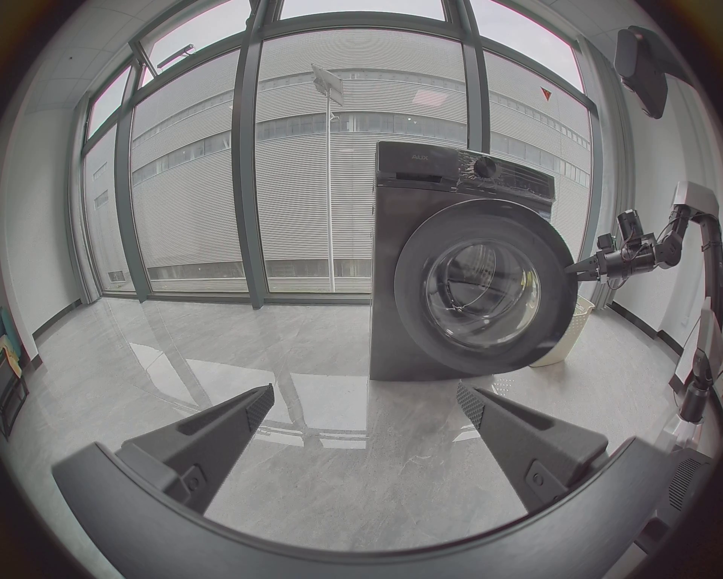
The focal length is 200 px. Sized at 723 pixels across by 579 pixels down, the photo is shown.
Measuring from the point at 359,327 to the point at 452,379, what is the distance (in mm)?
583

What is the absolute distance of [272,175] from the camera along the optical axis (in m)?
1.09

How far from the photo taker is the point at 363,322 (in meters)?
1.18

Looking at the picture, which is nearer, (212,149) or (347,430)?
(347,430)

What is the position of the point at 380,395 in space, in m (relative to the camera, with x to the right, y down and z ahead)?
(0.077, 0.417, 0.701)

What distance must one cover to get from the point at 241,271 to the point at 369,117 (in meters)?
1.39

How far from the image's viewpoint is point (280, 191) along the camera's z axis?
1.14 metres

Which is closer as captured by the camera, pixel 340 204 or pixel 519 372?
pixel 519 372

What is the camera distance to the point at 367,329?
110.9 cm

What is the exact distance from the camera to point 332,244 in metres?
1.29

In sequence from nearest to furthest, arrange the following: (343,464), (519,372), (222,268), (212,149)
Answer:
(343,464) < (519,372) < (212,149) < (222,268)

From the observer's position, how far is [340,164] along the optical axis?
1.08 meters

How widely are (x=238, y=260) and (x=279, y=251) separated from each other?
0.35 m

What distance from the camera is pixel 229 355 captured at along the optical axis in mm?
856

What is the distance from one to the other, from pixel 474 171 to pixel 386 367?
70.7 cm

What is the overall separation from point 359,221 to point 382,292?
30.93 inches

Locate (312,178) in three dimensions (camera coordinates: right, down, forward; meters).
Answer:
(-0.308, -0.692, 1.114)

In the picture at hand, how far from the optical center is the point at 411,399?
0.68 metres

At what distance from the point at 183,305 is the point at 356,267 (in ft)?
4.98

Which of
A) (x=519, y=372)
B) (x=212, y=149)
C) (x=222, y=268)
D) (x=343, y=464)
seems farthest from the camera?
(x=222, y=268)

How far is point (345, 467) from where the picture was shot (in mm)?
445

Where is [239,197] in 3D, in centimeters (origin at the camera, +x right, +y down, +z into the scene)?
(-73.9, -55.5, 100.3)
